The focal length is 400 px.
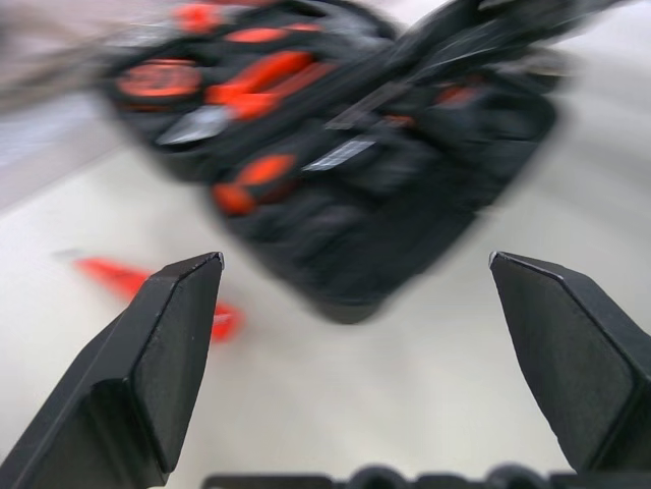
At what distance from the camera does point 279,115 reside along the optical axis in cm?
27.4

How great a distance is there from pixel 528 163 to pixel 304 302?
174 millimetres

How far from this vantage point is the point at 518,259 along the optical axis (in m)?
0.091

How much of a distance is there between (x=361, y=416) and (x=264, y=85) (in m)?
0.240

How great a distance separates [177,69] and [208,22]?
2.94 inches

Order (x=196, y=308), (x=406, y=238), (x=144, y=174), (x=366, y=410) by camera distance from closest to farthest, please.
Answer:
1. (x=196, y=308)
2. (x=366, y=410)
3. (x=406, y=238)
4. (x=144, y=174)

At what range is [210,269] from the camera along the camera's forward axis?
3.74 inches

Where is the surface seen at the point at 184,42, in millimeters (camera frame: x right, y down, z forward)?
(-116, -171, 332)

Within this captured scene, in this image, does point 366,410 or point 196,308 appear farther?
point 366,410

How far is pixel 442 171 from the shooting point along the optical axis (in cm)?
26.9

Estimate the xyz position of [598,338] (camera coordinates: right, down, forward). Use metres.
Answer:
(0.045, 0.015, 0.065)

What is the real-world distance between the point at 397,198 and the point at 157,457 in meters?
0.211

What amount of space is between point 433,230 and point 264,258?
0.318 ft

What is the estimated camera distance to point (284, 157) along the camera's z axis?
250mm

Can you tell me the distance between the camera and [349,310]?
20.3 centimetres

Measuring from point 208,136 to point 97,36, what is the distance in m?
0.170

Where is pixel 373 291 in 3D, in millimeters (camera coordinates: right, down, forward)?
(25, 23, 204)

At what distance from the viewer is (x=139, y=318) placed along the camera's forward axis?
6.8 centimetres

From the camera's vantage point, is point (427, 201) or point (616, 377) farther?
point (427, 201)

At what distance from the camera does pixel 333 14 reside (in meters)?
0.376

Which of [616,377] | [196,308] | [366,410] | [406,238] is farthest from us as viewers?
[406,238]

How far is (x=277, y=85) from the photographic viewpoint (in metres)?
0.304
